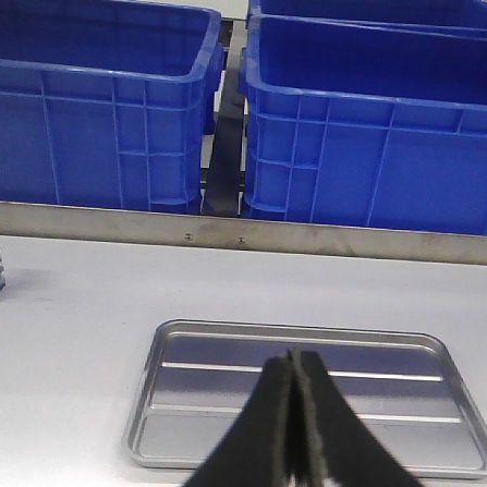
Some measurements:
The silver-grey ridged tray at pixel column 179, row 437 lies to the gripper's left.
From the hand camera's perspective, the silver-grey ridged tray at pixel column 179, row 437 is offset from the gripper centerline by 161 millimeters down.
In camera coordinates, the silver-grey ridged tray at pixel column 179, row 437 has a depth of 342 millimeters.
